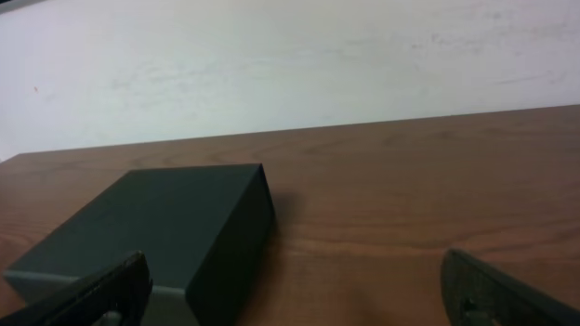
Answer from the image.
### Judging by depth only, is point (x=104, y=90) nearer to the viewer than point (x=40, y=260)?
A) Yes B) No
B

### Checking: how far is point (x=341, y=59) from point (x=40, y=260)?
A) 519 millimeters B) 347 millimeters
A

### In terms of depth, which comes first from the camera: point (x=441, y=224) or point (x=505, y=124)?
A) point (x=441, y=224) B) point (x=505, y=124)
A

### Estimate depth: point (x=217, y=80).
A) 369 millimeters B) 121 millimeters C) 646 millimeters D) 211 millimeters
C

### Looking at this photo, what's the depth of point (x=326, y=75)?
A) 1209 millimeters B) 282 millimeters C) 584 millimeters D) 2502 millimeters
C

